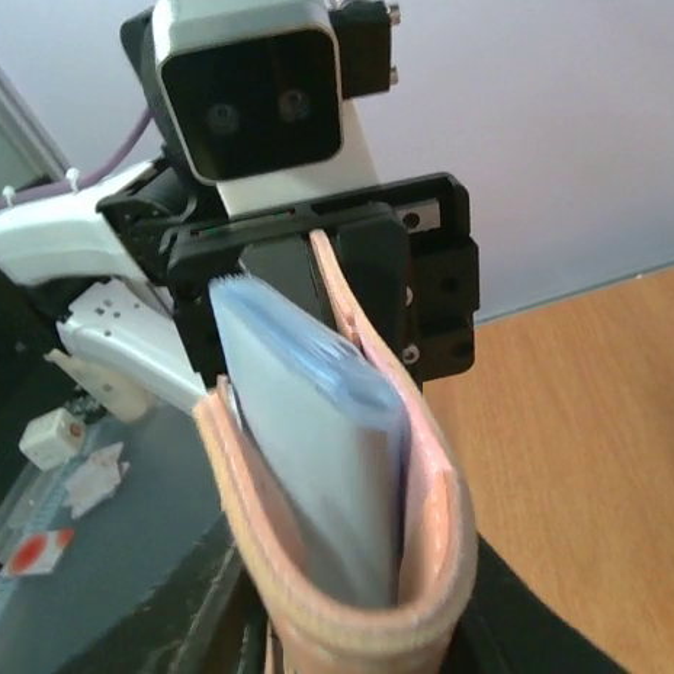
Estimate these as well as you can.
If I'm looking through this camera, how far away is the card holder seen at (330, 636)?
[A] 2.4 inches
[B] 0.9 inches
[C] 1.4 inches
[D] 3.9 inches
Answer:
A
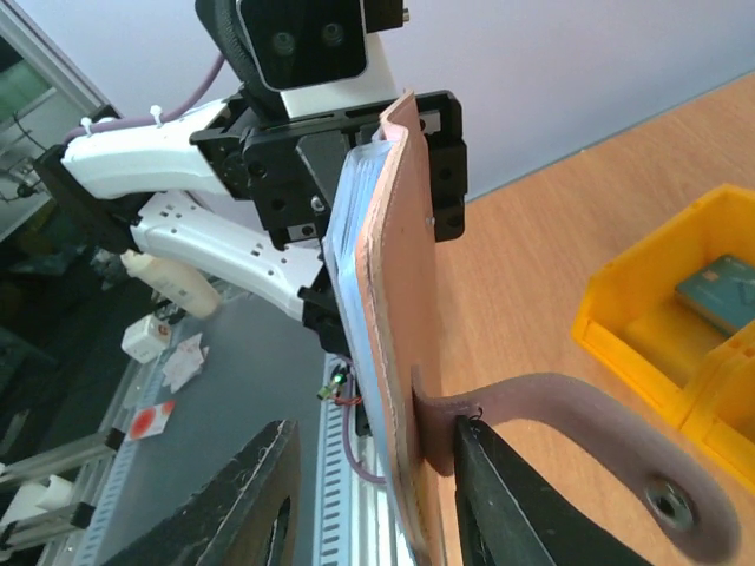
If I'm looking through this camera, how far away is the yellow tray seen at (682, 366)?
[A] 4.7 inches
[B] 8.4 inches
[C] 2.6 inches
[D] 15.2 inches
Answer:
D
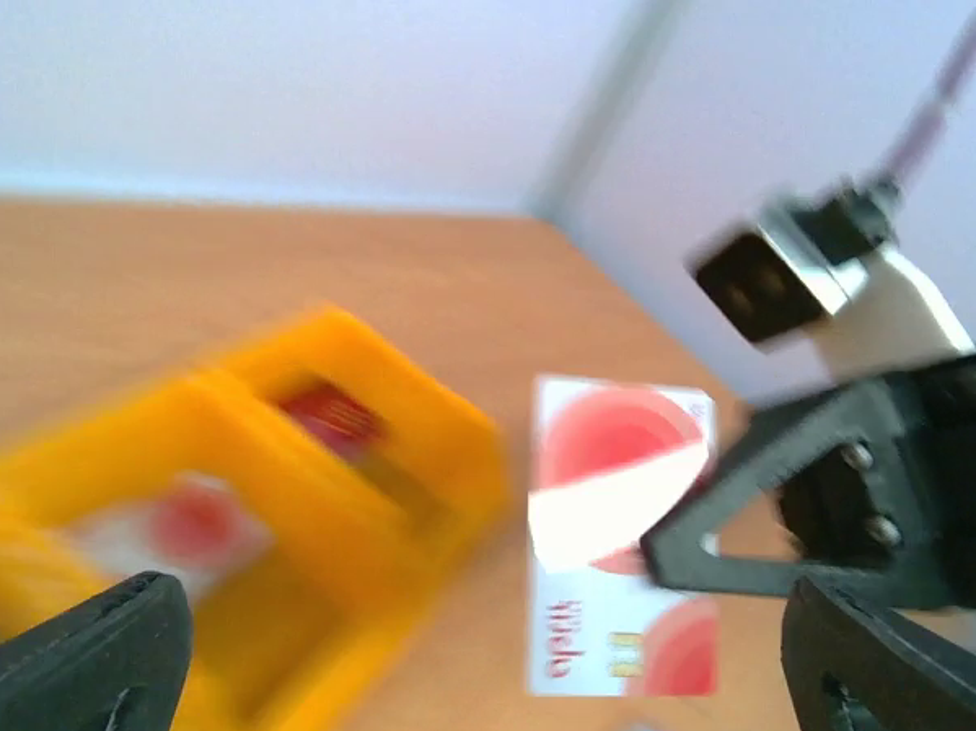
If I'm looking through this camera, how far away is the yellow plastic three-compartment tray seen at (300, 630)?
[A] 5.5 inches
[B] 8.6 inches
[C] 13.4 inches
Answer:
C
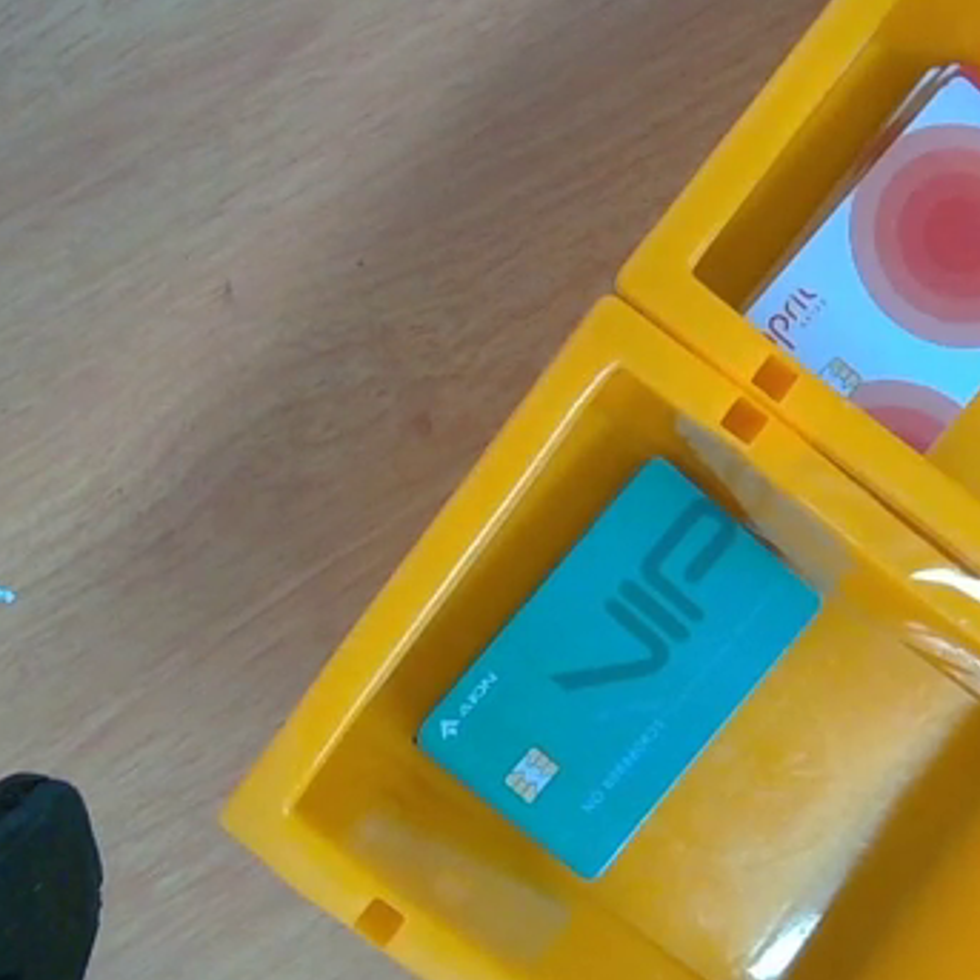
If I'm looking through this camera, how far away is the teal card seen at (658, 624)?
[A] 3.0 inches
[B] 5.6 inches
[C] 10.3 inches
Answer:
C
